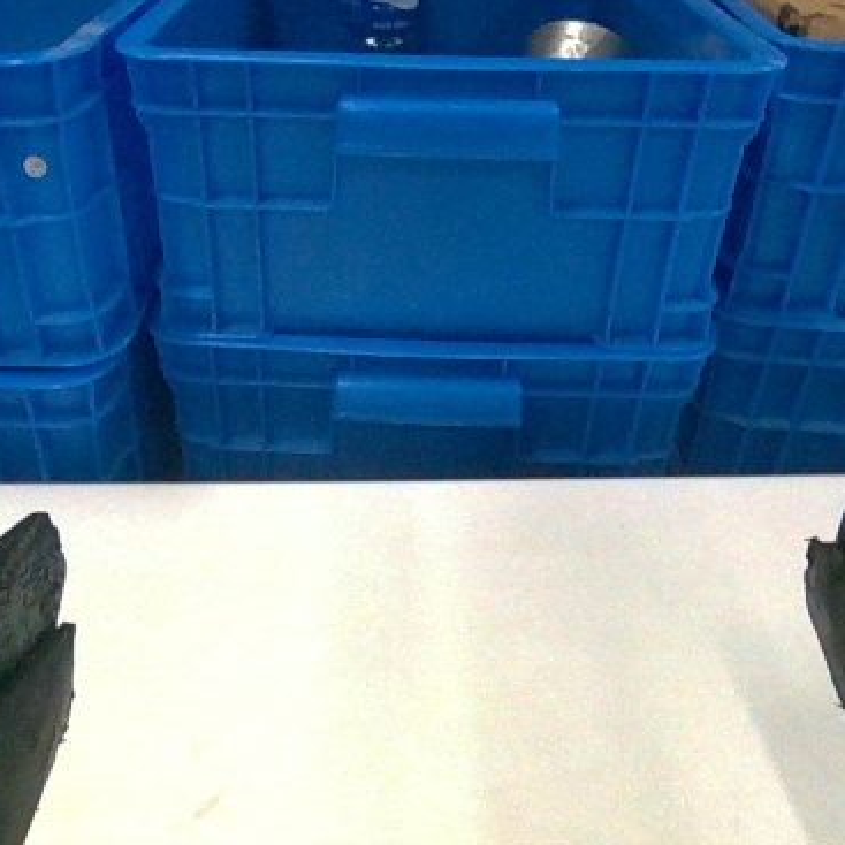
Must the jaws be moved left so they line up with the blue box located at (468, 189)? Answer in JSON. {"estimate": false}
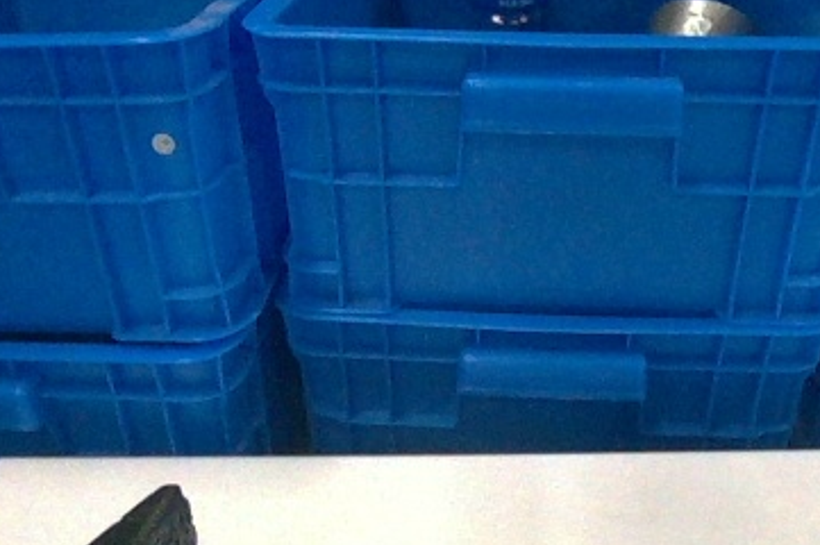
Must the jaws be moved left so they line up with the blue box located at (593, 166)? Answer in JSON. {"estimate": false}
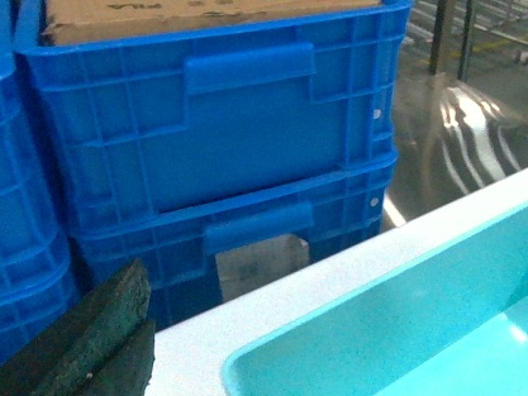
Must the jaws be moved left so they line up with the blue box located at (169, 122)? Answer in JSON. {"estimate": true}
